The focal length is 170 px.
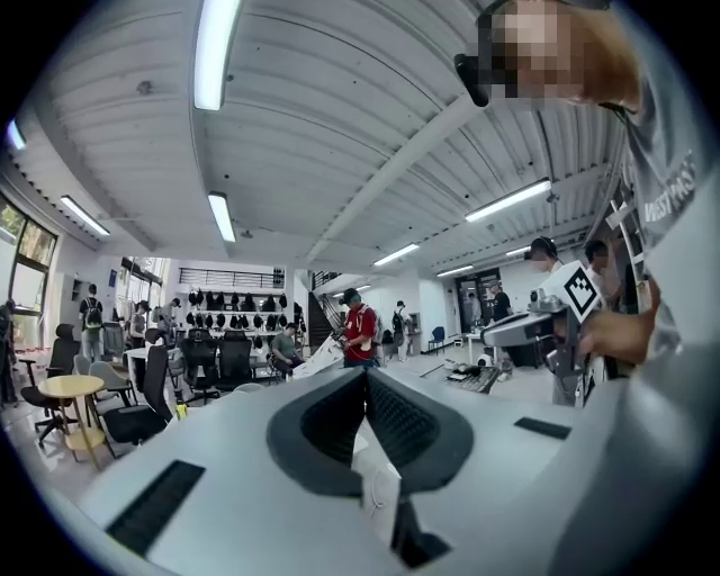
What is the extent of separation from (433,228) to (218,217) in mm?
3574

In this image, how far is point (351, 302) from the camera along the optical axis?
82.73 inches

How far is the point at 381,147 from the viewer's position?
56.81 inches

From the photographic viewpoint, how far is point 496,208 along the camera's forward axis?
1.81 m

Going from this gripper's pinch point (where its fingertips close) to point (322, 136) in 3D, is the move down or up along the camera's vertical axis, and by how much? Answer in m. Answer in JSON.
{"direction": "up", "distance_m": 1.475}

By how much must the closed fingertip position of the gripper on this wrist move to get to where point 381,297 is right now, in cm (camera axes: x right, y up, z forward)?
(63.4, -28.3, 551.1)

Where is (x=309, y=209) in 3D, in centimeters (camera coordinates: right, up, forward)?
(-80.5, 118.9, 239.9)

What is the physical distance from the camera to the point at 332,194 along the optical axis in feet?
6.90

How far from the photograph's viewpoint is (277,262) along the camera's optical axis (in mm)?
3933

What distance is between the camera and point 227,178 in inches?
58.81

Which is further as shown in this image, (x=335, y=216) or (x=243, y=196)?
(x=335, y=216)

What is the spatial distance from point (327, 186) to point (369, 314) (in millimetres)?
1698

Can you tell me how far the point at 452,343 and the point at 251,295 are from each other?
6.03 metres

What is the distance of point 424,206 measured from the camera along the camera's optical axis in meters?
2.45

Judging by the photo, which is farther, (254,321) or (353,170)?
(254,321)

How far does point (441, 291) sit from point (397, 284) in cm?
161.7

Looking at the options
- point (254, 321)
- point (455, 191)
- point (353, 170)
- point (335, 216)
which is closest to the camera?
point (353, 170)

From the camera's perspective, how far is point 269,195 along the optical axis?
1951 mm

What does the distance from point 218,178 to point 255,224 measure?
3.731ft

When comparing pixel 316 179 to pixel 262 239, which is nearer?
pixel 316 179

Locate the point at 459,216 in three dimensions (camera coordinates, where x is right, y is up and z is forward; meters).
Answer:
(1.757, 1.291, 2.712)

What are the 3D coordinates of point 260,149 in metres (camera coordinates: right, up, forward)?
(-1.020, 1.385, 1.261)

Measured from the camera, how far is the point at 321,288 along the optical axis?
5.58 m

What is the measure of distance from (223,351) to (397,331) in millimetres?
4016

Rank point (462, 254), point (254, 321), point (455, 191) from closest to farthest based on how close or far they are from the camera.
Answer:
point (455, 191)
point (254, 321)
point (462, 254)

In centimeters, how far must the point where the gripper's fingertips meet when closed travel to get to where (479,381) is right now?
162.9

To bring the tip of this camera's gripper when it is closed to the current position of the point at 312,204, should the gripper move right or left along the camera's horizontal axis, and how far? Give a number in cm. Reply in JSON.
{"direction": "left", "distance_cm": 74.3}
